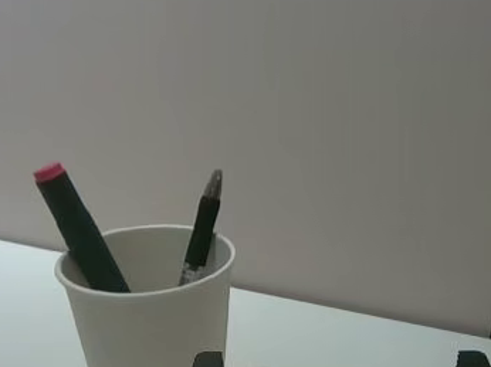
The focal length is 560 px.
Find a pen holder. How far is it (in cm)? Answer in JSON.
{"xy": [142, 336], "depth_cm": 25.4}
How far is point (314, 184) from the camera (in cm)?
44.1
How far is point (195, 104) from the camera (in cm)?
45.2
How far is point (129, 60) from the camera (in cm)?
45.9
